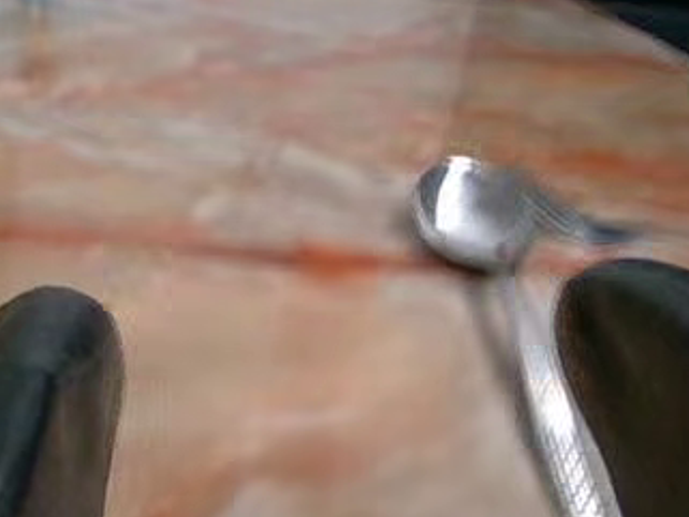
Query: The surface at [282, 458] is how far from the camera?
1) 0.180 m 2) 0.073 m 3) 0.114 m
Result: 1
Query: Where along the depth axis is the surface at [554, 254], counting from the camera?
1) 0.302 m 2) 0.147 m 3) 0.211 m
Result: 1
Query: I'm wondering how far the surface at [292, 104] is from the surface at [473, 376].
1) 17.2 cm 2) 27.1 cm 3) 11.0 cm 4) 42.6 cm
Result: 2
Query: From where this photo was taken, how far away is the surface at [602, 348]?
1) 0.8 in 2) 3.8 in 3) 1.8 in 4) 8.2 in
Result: 2
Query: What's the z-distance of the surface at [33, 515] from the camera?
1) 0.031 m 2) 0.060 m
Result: 2
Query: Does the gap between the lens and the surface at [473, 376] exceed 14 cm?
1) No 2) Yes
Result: 2
